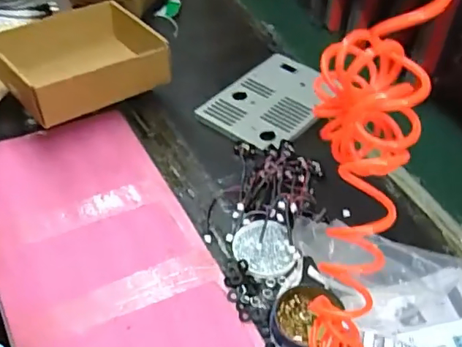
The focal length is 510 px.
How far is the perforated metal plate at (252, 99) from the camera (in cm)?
99.3
